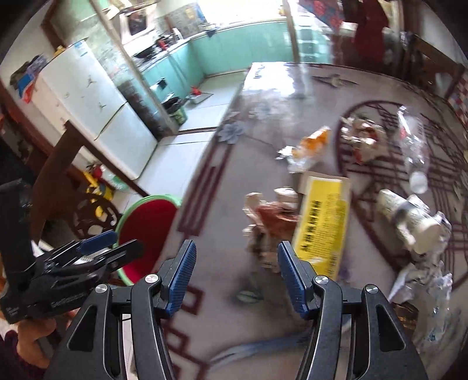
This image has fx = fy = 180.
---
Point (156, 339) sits 0.043 m from the camera.
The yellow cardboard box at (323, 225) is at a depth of 0.163 m.
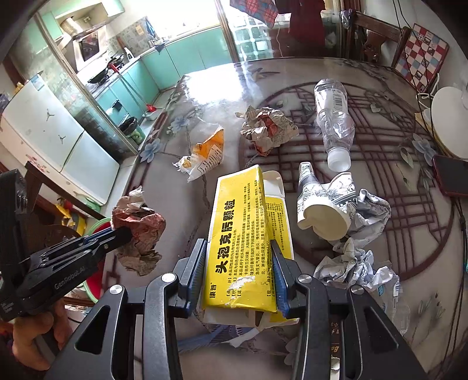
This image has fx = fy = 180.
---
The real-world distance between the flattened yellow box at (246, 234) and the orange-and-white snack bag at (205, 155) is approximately 0.176 m.
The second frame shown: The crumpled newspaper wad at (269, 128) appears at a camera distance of 0.229 m.
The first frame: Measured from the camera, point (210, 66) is 2.184 m away.
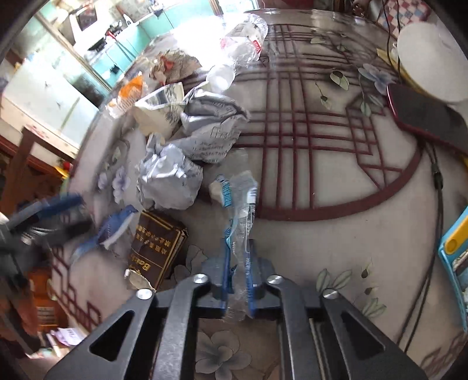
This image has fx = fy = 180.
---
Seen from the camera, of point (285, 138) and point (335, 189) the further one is point (285, 138).
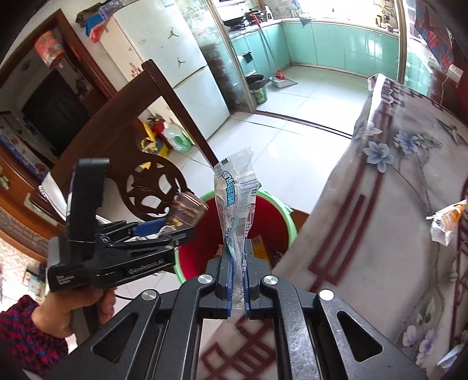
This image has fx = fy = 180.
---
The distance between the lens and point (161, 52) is 0.905 m.
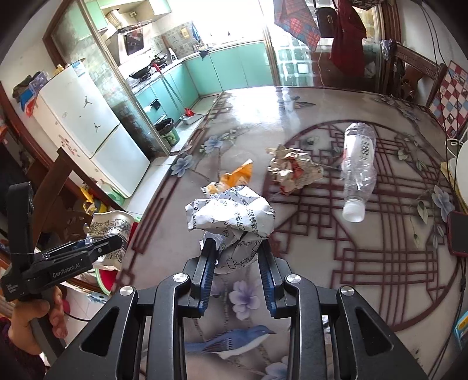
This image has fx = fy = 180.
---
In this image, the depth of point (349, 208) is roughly 0.205 m.
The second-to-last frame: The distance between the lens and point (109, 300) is 0.125 m.
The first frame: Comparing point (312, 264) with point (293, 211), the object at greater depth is point (293, 211).
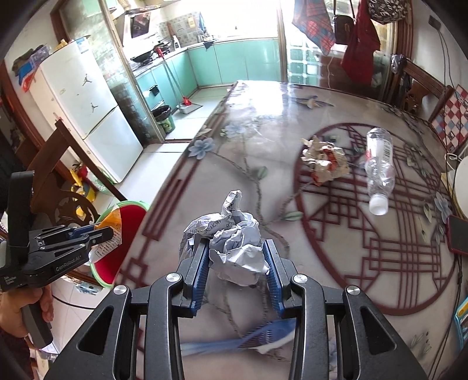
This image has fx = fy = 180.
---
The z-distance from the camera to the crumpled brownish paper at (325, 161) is 0.232 m.
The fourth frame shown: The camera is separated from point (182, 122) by 0.412 m.
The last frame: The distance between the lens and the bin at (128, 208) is 0.443 m.
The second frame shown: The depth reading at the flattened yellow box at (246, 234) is 0.107 m.
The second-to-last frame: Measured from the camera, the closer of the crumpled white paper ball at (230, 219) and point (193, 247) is the crumpled white paper ball at (230, 219).
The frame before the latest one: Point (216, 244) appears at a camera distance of 0.107 m.
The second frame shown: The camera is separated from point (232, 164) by 0.272 m.
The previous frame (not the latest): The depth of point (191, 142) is 0.444 m.
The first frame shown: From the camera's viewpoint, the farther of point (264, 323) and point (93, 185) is point (93, 185).
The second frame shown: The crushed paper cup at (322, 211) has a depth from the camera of 0.136 m.
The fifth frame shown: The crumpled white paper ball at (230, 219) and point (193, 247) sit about 0.195 m from each other.
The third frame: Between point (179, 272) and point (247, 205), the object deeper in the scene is point (179, 272).
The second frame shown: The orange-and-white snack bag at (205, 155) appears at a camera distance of 0.254 m.
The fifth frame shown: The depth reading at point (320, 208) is 0.247 m.
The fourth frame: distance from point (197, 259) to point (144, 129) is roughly 1.642 m
